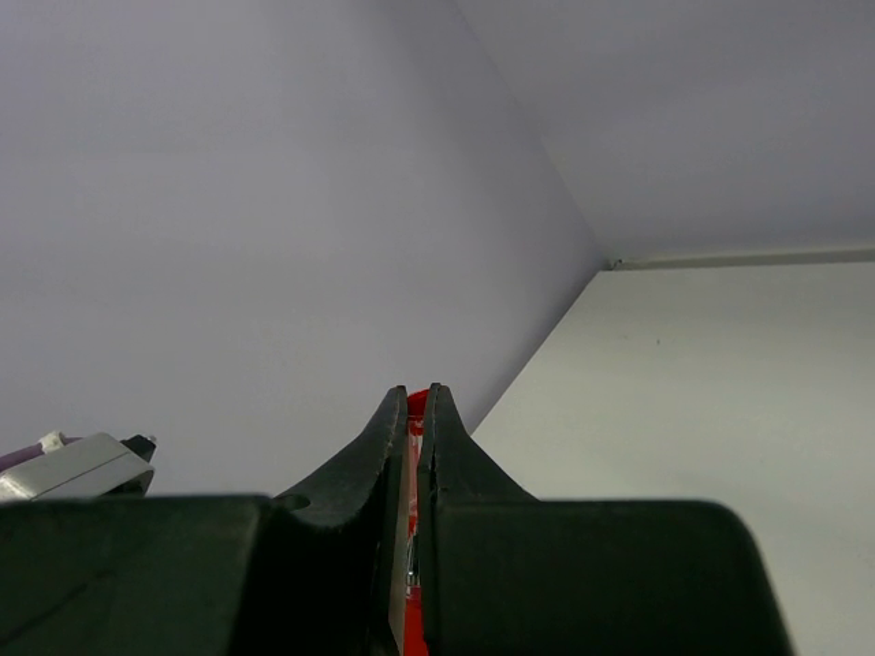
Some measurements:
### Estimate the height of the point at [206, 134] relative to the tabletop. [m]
0.471 meters

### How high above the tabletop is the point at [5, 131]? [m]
0.562 meters

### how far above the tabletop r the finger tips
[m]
0.345 meters

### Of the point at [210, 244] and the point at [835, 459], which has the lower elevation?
the point at [835, 459]

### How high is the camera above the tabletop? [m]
0.417 meters

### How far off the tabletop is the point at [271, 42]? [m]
0.506 meters

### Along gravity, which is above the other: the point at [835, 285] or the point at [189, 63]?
the point at [189, 63]

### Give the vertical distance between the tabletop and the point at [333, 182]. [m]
0.354 meters

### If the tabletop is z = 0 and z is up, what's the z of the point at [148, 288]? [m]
0.391 meters

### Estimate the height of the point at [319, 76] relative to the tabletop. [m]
0.452 meters

